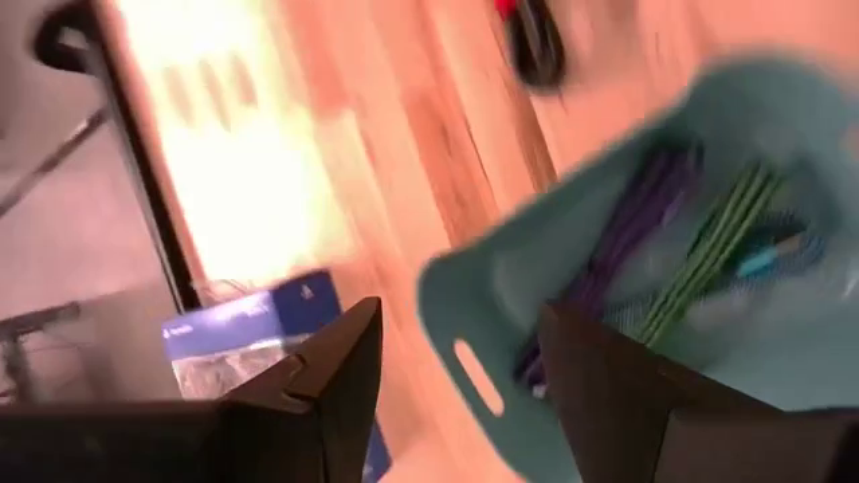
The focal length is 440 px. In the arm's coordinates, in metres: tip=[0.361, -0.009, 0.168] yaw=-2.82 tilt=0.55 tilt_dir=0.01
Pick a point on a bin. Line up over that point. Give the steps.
Bin: pixel (457, 287)
Going straight down, the gripper lands at: (600, 228)
Error right in the image ≈ -0.087 m
Error up in the image ≈ -0.045 m
Image right, in the arm's axes = (cos(yaw), sin(yaw)) = (cos(-2.82), sin(-2.82)) = (-0.949, -0.316)
Image up, in the arm's axes = (-sin(yaw), cos(yaw)) = (0.316, -0.949)
Move = error right × image right + error up × image up = -0.087 × (-0.949, -0.316) + (-0.045) × (0.316, -0.949) = (0.068, 0.070) m
Goal = tip + move = (0.361, -0.009) + (0.068, 0.070) = (0.429, 0.061) m
Length of the move = √(0.068² + 0.070²) = 0.098 m
Lined up already (within 0.02 m)? 0.098 ≥ 0.02, so no
